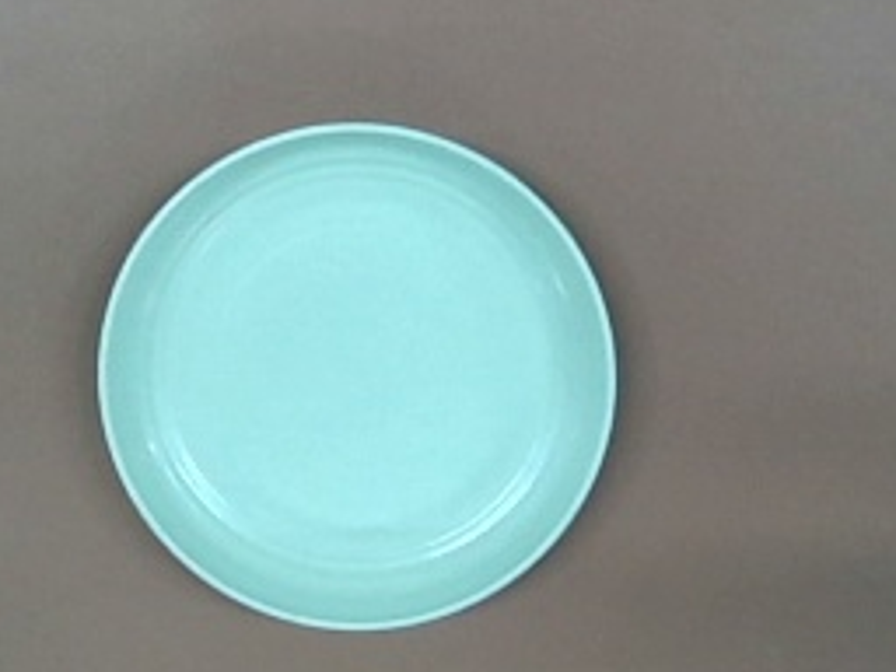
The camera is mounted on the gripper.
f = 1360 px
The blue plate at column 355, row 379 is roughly 19.8 centimeters across.
